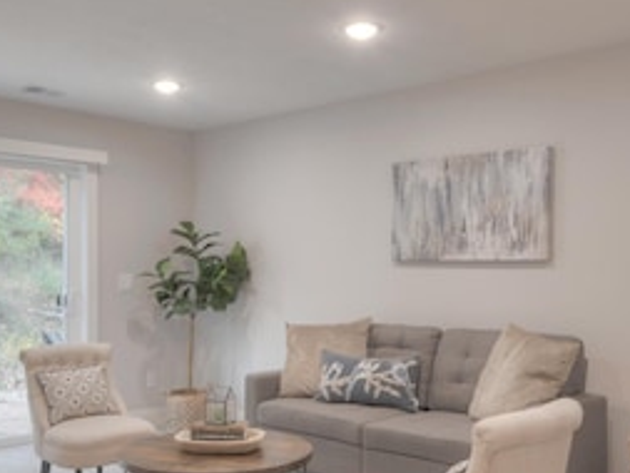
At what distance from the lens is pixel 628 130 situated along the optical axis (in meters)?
4.07

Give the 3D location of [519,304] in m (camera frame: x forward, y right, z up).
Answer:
(4.46, 1.20, -0.41)

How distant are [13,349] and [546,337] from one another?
377 cm

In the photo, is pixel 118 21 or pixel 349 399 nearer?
pixel 118 21

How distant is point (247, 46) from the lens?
4177 millimetres

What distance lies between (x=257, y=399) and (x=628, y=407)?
2.15 meters

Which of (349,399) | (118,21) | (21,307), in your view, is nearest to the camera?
(118,21)

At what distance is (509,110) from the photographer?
4.57 meters

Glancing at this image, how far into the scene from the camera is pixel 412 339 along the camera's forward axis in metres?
4.69

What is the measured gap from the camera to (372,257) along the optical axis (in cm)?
525

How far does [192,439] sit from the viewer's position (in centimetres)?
322

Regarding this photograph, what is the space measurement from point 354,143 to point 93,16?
2.19m

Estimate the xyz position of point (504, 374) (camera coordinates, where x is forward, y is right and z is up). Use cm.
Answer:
(388, 97, -71)

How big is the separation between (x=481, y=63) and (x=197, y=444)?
273cm

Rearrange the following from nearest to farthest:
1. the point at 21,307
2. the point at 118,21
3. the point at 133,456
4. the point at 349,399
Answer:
the point at 133,456 → the point at 118,21 → the point at 349,399 → the point at 21,307

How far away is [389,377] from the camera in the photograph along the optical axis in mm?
4389

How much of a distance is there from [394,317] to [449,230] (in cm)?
73

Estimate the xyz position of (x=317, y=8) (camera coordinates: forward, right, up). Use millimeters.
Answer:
(3590, 14, 1044)

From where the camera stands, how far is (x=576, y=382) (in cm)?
396

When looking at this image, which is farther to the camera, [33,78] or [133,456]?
[33,78]

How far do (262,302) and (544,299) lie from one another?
2391 mm

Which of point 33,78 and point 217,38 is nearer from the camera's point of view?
point 217,38

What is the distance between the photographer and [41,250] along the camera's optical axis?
5768mm
